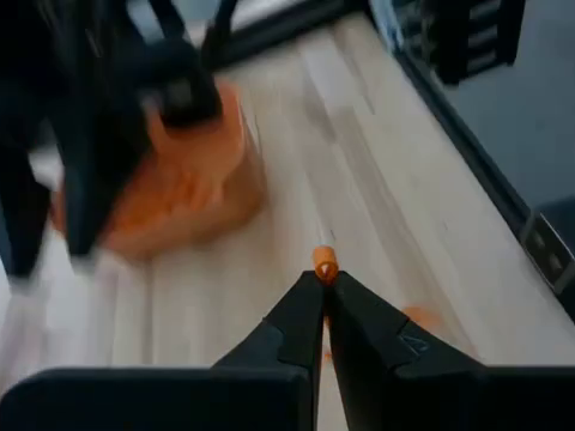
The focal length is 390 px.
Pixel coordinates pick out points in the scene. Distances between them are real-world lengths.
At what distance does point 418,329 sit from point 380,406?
0.02 meters

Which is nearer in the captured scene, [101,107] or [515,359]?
[101,107]

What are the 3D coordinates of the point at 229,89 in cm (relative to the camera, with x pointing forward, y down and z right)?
(39.8, -12.9, -5.9)

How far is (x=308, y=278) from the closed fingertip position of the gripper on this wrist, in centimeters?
1.2

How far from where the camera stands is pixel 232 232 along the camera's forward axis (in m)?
0.39

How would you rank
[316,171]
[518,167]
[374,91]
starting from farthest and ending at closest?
[374,91] > [316,171] > [518,167]

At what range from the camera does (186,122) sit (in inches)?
8.93

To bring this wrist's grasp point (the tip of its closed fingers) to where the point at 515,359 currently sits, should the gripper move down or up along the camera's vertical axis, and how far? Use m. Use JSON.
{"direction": "down", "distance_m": 0.076}

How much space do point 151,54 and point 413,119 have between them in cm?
29.3

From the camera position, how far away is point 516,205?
0.31 metres

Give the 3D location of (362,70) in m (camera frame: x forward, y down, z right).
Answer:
(0.473, -0.177, 0.091)

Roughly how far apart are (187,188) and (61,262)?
171 mm

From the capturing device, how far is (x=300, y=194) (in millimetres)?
392

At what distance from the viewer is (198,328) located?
0.34 meters

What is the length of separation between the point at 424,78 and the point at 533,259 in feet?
0.79

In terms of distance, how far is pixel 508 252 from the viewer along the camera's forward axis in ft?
0.96

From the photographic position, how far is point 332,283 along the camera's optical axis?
0.10m

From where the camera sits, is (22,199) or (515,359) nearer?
(22,199)

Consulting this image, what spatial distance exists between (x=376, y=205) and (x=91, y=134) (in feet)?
0.81

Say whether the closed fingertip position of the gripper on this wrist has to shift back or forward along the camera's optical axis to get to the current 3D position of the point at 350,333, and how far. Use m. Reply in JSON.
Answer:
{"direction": "back", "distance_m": 0.031}

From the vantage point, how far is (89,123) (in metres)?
0.19

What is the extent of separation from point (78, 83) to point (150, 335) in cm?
24.1

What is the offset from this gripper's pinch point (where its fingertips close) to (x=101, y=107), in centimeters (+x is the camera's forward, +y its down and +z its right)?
(7.8, -7.2, -10.1)

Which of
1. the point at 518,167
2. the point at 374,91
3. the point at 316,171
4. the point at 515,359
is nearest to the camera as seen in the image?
the point at 515,359

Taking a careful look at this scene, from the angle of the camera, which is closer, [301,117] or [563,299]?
[563,299]

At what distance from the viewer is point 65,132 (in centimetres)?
18.9

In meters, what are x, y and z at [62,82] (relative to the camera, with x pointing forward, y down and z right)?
(0.194, -0.067, -0.113)
